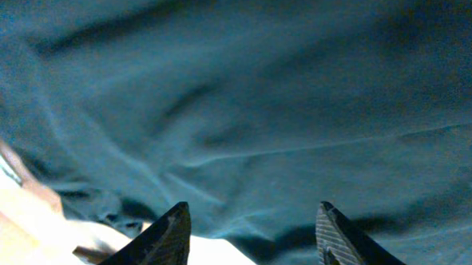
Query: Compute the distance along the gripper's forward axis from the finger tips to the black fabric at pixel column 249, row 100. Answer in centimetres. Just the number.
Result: 9.6
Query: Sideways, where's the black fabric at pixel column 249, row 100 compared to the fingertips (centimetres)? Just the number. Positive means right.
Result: -0.3
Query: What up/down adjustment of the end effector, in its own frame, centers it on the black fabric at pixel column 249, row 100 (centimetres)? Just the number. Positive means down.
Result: -1.4
